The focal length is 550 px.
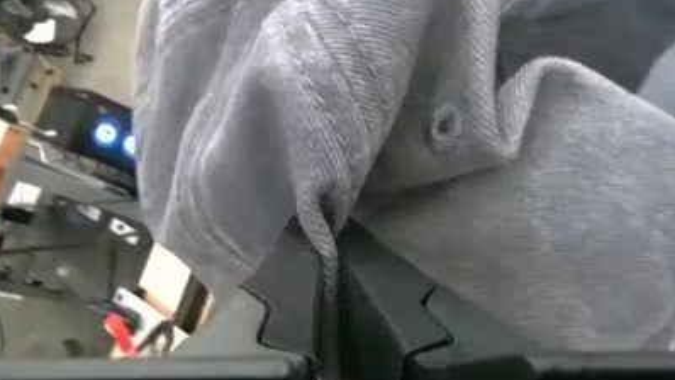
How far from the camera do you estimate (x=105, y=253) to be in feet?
6.850

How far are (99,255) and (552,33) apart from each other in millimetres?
2225

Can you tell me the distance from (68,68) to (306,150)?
3722mm

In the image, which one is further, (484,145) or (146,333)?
(146,333)

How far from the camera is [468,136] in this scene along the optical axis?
0.363 feet

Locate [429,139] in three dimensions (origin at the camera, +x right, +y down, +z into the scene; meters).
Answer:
(0.018, -0.010, 0.112)

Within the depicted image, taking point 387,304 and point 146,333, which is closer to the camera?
point 387,304

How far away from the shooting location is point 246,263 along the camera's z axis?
0.117 meters

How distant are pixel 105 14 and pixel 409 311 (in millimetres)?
3684

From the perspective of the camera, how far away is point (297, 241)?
93mm

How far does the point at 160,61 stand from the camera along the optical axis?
0.396 feet

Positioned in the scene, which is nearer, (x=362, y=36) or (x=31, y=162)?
(x=362, y=36)

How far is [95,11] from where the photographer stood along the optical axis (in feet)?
11.096

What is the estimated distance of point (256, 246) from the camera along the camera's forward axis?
0.115 meters

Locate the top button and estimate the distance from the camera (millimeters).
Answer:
[441,124], 111 millimeters

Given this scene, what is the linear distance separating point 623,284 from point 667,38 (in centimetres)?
6.4

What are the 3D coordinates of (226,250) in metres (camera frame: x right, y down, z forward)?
(-0.024, 0.013, 0.118)

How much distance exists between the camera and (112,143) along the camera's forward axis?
79.05 inches
